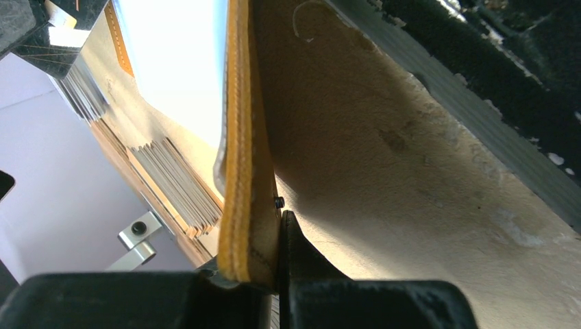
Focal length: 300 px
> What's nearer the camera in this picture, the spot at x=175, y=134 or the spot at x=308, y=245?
The spot at x=308, y=245
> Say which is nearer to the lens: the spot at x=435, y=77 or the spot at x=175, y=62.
The spot at x=435, y=77
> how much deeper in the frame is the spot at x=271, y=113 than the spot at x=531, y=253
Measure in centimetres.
4.7 cm
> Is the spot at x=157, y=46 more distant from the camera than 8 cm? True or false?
True
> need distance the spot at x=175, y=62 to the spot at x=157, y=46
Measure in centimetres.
1.2 cm
